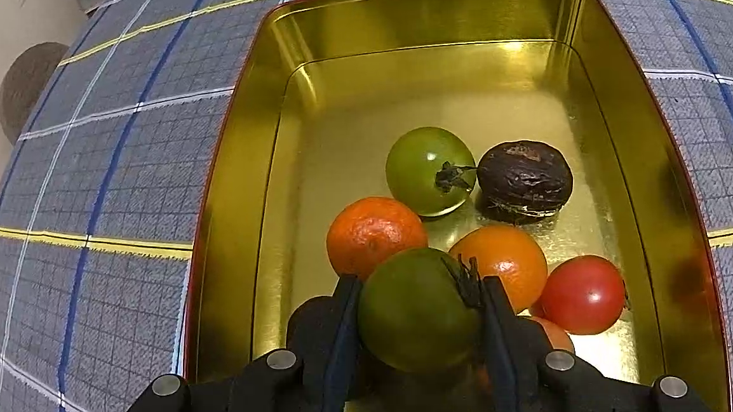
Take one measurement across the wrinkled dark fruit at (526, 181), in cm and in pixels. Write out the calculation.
Real size: about 3.8 cm
Endpoints: (478, 184), (572, 179)
Size in pixels = sqrt((572 - 478)^2 + (184 - 179)^2) = 94 px
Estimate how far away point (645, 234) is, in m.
0.15
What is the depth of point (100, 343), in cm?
15.2
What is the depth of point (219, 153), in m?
0.14
